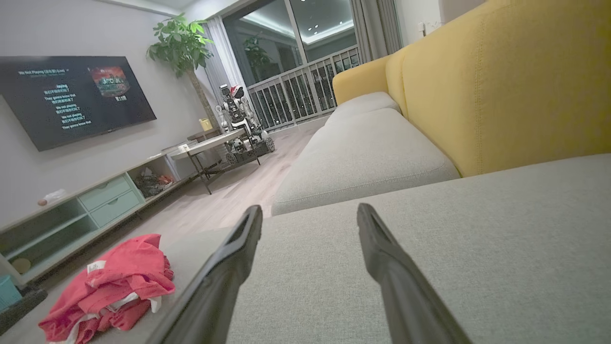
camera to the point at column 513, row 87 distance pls 46.8 centimeters
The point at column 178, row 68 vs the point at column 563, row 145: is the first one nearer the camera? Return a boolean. False
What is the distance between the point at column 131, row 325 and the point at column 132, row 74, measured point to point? 319.0 centimeters
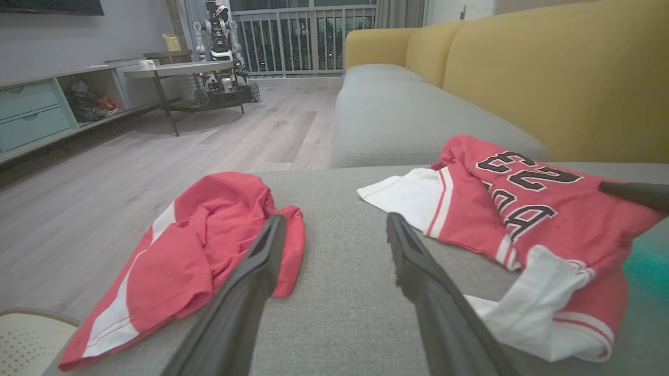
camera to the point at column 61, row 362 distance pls 18.2 centimeters
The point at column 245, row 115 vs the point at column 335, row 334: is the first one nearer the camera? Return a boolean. False
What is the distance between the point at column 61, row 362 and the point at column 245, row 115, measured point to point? 246.1 centimeters
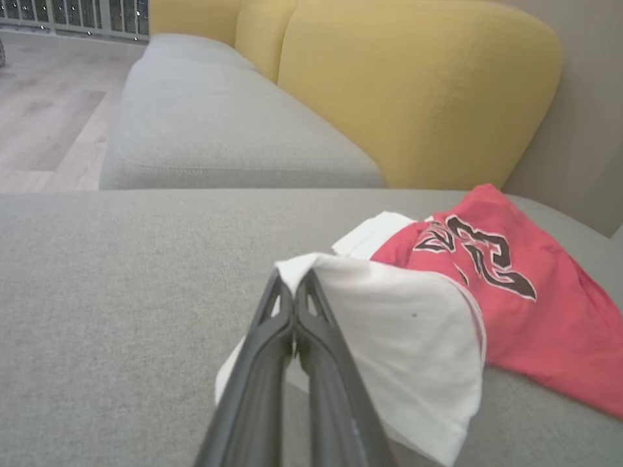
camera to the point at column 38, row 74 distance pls 205.7 centimeters
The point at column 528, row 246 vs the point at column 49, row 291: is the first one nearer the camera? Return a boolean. False
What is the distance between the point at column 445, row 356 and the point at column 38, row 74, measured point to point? 296.0 centimeters
